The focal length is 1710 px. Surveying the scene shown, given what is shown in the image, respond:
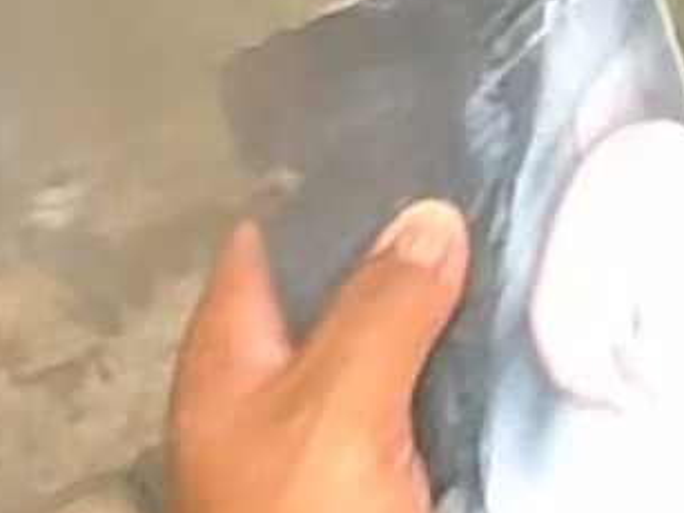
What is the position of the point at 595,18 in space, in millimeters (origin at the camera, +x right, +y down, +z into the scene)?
(55, -52, 369)

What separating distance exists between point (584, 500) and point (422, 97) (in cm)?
9.6

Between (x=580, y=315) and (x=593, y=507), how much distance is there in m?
0.04

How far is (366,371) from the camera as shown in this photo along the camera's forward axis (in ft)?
1.09

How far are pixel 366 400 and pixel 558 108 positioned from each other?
0.08 m

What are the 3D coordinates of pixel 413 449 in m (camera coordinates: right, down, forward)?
(0.014, 0.038, 0.335)

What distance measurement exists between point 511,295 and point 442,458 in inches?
1.46

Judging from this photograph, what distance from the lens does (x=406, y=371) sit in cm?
33.8

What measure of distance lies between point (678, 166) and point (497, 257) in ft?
0.14

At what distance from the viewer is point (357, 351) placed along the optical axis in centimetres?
33.4

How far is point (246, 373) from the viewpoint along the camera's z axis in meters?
0.34

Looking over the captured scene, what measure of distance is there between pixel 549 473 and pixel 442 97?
8.6cm

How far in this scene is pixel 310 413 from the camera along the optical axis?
329mm

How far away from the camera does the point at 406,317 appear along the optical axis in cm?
34.3

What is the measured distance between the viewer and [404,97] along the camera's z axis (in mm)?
375

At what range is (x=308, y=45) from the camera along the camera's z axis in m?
0.38

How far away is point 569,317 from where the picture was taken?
34.4 centimetres

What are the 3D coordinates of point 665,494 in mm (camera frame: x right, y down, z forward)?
(64, 47, 333)
